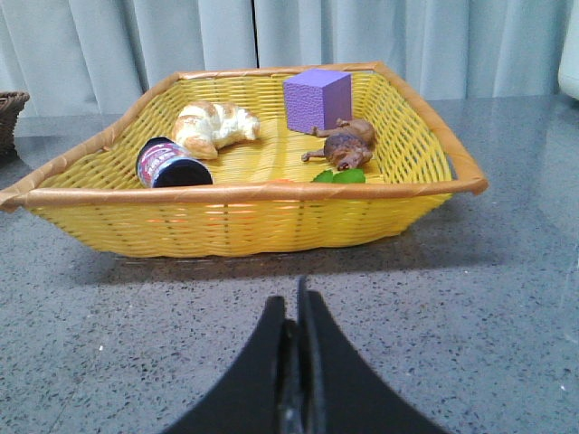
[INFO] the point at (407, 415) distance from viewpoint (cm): 6.4
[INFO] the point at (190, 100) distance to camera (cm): 59.0
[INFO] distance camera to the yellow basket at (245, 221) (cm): 27.1
